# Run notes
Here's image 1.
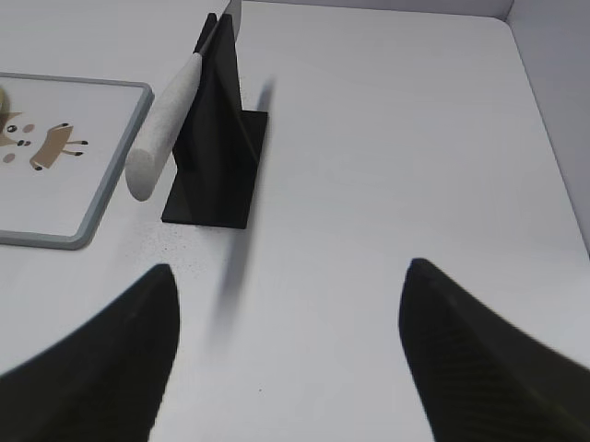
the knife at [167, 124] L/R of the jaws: left
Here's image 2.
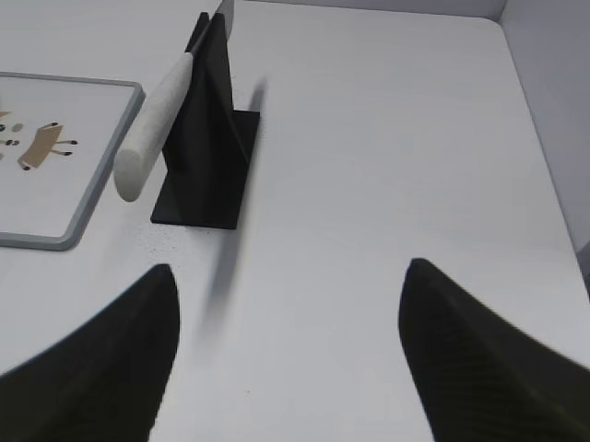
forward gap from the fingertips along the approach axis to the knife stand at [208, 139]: 11.4 inches
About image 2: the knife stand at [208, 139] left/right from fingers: 2.7 inches to the left
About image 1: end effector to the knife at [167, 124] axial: 7.4 inches
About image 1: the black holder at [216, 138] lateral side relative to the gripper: left
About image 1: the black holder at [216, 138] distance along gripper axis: 11.5 inches
